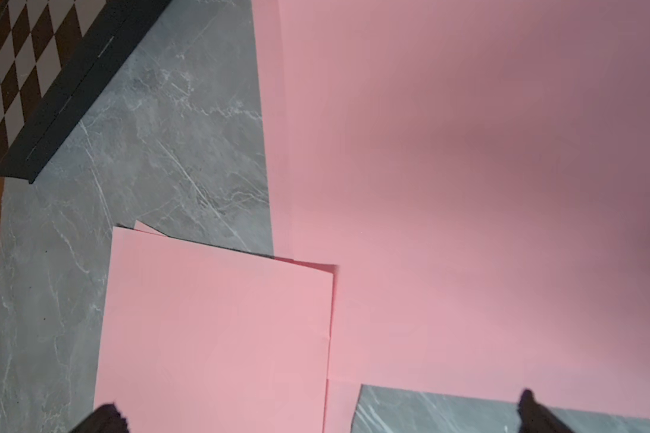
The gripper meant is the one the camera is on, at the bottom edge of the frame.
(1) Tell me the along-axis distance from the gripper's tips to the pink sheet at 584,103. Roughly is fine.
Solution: 4 inches.
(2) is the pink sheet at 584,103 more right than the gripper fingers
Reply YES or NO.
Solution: YES.
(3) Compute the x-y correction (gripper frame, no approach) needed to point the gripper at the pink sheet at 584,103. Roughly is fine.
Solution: 4 inches right, 2 inches up.
